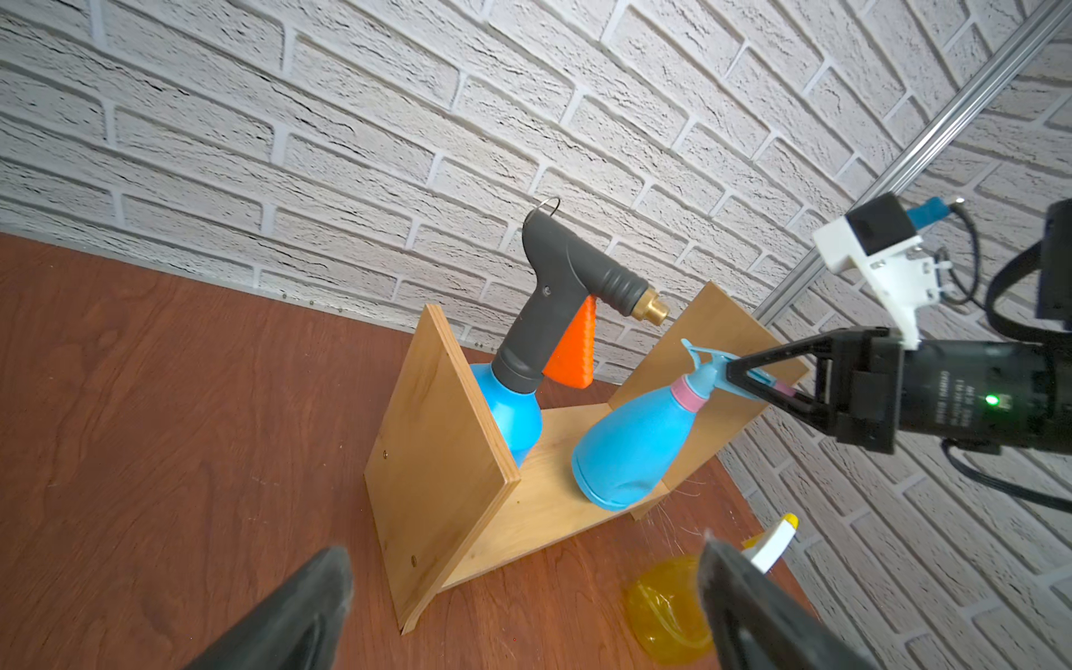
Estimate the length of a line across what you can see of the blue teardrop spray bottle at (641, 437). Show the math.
Actual span ≈ 19.5 cm
Opposite edges: (582, 491), (733, 355)
Apparent span = √((733 - 582)² + (491 - 355)²) = 203 px
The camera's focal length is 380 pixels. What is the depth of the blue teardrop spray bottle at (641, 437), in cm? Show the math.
Distance = focal length · actual span / apparent span = 380 · 19.5 / 203 = 36.5 cm
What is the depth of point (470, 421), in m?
0.237
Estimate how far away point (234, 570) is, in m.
0.299
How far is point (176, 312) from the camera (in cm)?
43.1
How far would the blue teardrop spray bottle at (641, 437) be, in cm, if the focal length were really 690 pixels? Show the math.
Distance = focal length · actual span / apparent span = 690 · 19.5 / 203 = 66.3 cm
